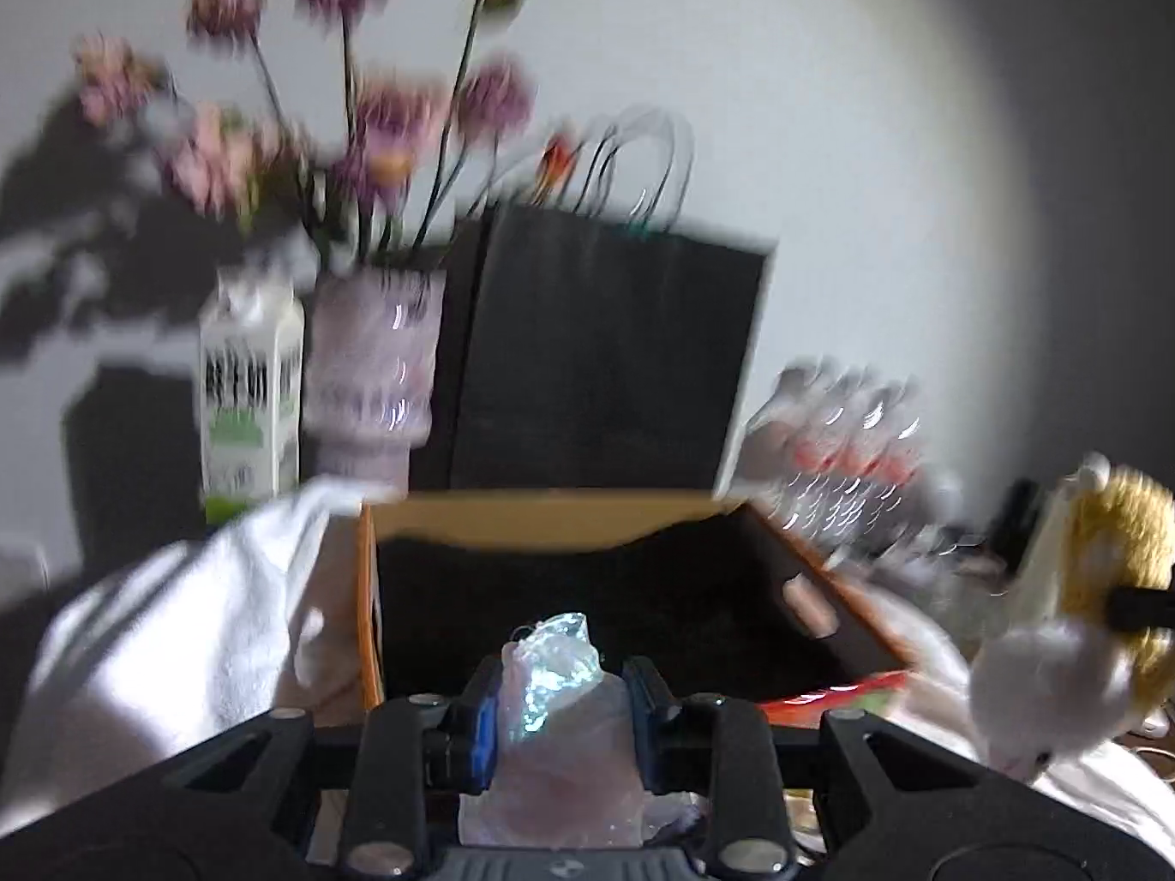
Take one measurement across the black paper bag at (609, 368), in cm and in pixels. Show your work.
Actual span ~ 24.6 cm
Edge pixels: (467, 341), (736, 393)
Span in the image = sqrt((736 - 467)**2 + (393 - 341)**2) = 274 px
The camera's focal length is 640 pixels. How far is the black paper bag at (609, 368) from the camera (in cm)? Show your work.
Distance = focal length * actual span / span in the image = 640 * 24.6 / 274 = 57.5 cm
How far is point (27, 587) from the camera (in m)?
0.669
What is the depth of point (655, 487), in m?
0.600
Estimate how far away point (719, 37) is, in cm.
51.7
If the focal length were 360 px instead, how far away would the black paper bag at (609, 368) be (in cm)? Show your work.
Distance = focal length * actual span / span in the image = 360 * 24.6 / 274 = 32.3 cm
